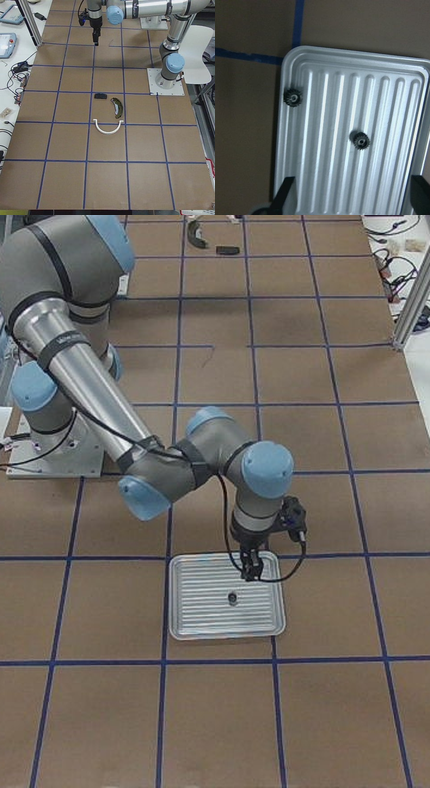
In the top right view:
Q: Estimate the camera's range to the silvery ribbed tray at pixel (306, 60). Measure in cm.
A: 25.7 centimeters
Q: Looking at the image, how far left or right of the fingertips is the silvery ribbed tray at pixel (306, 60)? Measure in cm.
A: 5.0 centimeters to the left
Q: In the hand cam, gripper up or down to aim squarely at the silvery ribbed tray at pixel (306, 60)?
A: up
